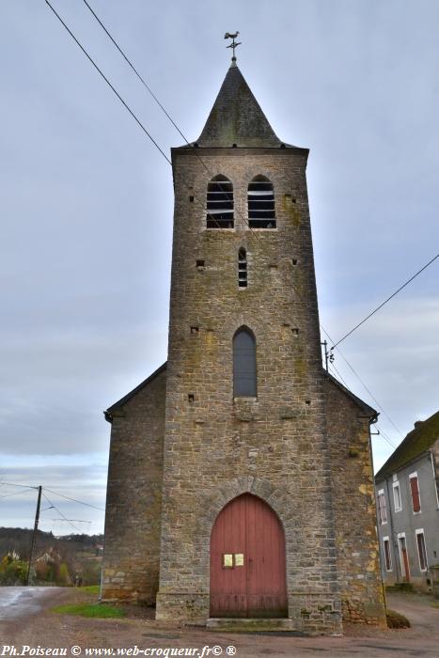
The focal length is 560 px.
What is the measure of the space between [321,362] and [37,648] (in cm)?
903

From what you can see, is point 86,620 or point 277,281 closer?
point 86,620

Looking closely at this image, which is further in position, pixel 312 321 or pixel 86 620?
pixel 312 321

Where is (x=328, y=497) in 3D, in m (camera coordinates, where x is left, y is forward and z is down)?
(-2.56, 13.12, 3.96)

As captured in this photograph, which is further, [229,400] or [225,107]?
[225,107]

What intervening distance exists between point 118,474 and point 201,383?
3584 millimetres

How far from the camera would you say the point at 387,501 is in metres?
30.8

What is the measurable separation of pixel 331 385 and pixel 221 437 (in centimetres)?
413

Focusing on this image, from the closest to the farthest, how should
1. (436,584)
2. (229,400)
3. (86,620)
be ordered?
(86,620) < (229,400) < (436,584)

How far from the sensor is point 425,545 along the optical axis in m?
25.2

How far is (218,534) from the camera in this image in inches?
513

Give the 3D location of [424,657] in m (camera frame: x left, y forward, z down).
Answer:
(-3.36, 9.16, 5.39)

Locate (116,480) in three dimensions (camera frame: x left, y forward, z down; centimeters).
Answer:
(281, 1516, 412)

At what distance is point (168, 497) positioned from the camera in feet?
42.9

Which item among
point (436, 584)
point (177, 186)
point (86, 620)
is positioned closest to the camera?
point (86, 620)

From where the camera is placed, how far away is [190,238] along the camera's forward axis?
16.0 m

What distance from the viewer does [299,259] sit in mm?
15820

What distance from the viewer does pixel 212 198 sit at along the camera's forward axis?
16.8 m

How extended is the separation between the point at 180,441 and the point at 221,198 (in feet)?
24.5

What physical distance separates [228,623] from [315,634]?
184cm

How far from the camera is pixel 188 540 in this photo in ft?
41.9

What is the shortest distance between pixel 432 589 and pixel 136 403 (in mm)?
16157

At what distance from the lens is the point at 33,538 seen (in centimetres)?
3438
